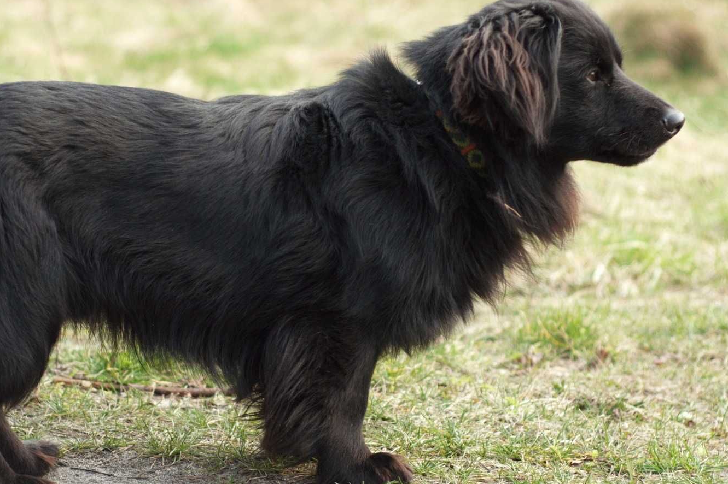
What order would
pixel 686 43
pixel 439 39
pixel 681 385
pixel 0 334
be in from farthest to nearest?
1. pixel 686 43
2. pixel 681 385
3. pixel 439 39
4. pixel 0 334

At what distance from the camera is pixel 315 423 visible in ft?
10.8

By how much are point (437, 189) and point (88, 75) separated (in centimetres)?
629

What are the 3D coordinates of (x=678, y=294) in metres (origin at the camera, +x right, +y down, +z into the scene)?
(1.62, 0.27, 5.56)

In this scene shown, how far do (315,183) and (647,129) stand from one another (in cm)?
110

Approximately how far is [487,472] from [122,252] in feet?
4.63

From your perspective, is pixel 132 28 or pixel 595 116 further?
pixel 132 28

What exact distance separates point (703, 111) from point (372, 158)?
6.89 metres

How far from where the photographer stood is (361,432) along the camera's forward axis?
11.4 ft

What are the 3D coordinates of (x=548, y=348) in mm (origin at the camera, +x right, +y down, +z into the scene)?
(816, 473, 4722)

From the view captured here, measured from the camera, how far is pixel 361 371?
3316 mm

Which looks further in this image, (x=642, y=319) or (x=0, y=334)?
(x=642, y=319)

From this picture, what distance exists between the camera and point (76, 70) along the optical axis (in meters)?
8.94

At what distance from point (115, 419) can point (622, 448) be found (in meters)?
1.84

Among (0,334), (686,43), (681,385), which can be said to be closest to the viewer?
(0,334)

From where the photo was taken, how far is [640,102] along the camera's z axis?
11.3 ft

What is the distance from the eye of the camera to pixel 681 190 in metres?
7.32

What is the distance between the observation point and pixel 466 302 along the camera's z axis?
3.38m

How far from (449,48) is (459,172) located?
15.9 inches

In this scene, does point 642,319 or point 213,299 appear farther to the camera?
point 642,319

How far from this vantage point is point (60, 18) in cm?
1071

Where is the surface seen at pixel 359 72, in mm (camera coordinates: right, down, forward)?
(-17, -559, 3480)

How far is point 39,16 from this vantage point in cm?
1054
